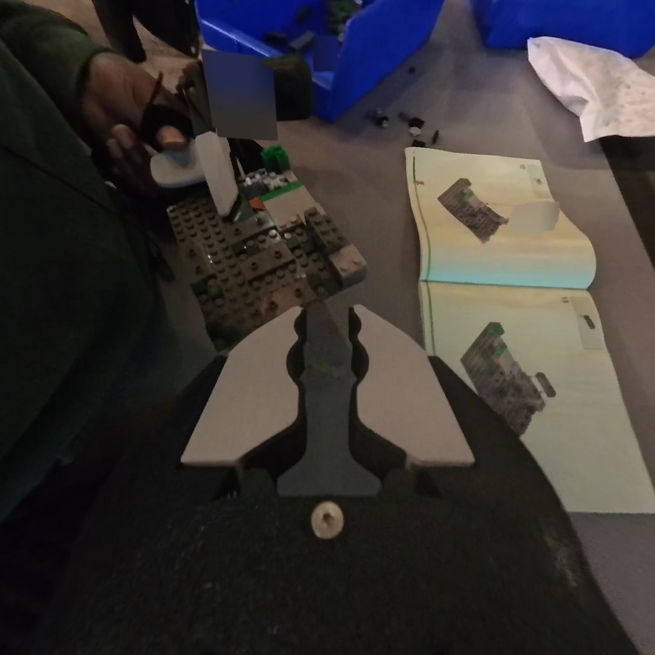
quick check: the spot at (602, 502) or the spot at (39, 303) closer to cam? The spot at (39, 303)
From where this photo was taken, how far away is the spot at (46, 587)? 16.5 cm
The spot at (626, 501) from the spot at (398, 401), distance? 28.2 cm
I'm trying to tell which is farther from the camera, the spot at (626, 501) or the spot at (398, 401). The spot at (626, 501)
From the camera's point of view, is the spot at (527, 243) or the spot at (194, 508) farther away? The spot at (527, 243)
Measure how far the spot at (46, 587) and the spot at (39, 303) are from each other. 17.0 cm
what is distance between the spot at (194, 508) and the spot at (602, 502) 30.8 cm
